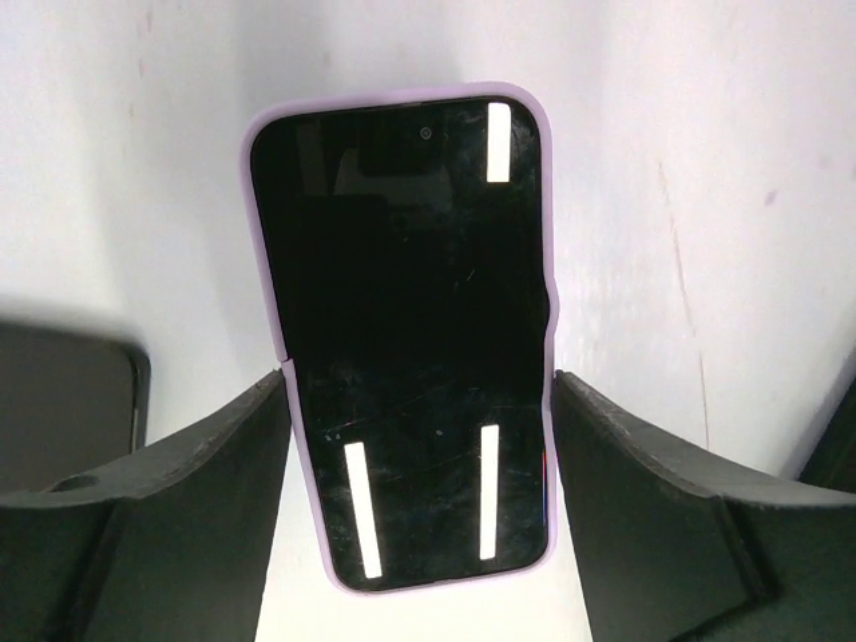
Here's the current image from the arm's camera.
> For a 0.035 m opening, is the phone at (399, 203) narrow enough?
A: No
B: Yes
A: No
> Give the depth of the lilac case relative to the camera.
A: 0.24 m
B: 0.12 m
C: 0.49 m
B: 0.12 m
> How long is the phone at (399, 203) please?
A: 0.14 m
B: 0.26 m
A: 0.14 m
